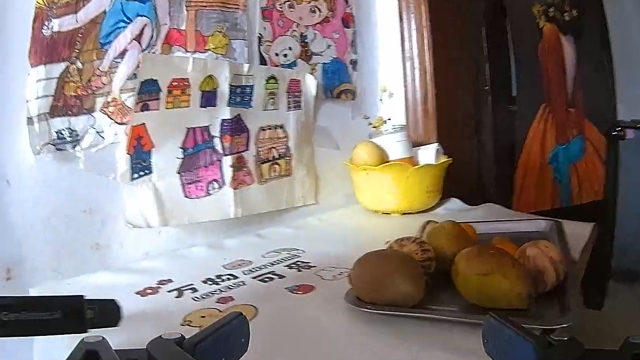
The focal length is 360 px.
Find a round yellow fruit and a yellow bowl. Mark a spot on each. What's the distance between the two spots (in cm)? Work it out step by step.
Round yellow fruit: pixel (367, 153), depth ≈ 61.6 cm
Yellow bowl: pixel (397, 188), depth ≈ 63.1 cm
Gap in the image plane ≈ 8.0 cm
Depth gap = 63.1 - 61.6 = 1.5 cm
Distance = √(gap in the image plane² + depth gap²) = √(8.0² + 1.5²) = 8.1 cm
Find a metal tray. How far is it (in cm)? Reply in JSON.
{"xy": [550, 312], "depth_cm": 25.3}
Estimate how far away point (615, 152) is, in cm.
121.6
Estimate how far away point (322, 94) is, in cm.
67.7
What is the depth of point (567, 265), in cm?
30.3
